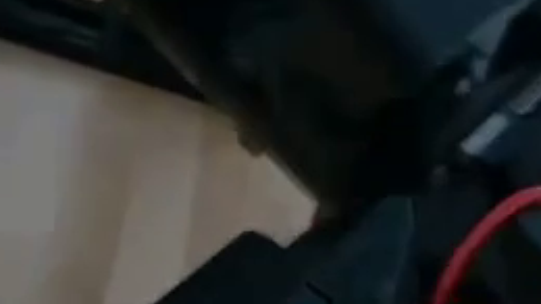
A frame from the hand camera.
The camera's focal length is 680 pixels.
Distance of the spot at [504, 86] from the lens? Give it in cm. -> 21.3 cm
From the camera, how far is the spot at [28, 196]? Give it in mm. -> 479 mm
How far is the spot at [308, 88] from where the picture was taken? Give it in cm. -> 19.5 cm
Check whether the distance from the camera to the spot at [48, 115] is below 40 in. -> Yes
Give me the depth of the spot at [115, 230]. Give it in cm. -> 48.5 cm
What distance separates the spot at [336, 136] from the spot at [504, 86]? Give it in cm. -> 6.3 cm
